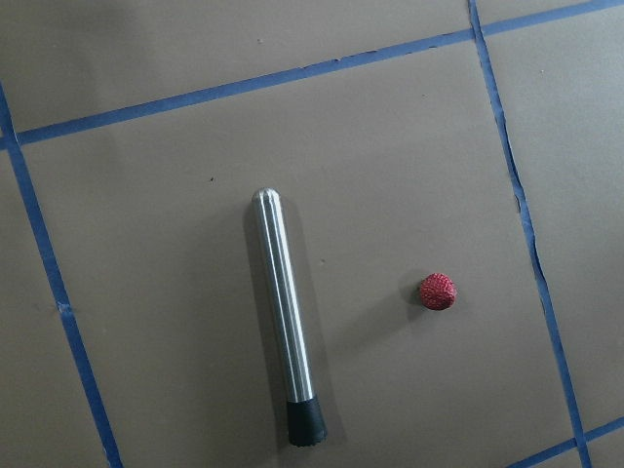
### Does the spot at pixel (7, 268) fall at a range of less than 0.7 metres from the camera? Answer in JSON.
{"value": true}

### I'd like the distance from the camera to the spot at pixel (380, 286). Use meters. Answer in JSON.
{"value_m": 0.398}

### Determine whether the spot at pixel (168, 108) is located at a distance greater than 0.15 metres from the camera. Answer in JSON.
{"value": true}

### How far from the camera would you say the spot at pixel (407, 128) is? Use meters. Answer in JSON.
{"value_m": 0.401}

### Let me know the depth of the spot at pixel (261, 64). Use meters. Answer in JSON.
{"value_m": 0.378}

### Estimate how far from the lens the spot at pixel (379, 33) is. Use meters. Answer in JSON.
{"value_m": 0.396}

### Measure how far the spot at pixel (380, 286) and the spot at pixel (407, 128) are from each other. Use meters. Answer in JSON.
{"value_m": 0.141}

